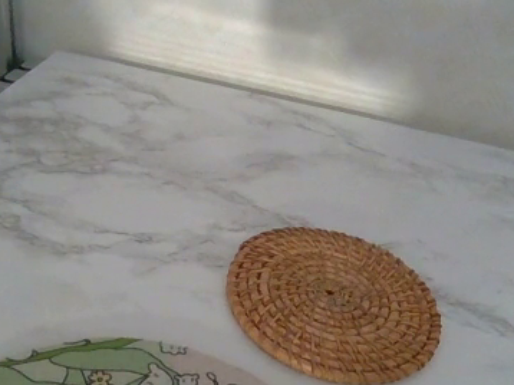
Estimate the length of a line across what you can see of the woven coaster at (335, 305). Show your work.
True span ≈ 10.6 cm
Edge pixels: (228, 267), (438, 346)
Span in pixels = √((438 − 228)² + (346 − 267)²) = 224 px
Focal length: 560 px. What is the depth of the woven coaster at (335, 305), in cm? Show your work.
Depth = focal length × true span / span in pixels = 560 × 10.6 / 224 = 26.5 cm
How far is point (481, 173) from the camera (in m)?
0.412
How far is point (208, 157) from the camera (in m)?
0.381
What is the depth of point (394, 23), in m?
0.427
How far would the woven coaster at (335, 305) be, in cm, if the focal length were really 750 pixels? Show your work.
Depth = focal length × true span / span in pixels = 750 × 10.6 / 224 = 35.5 cm
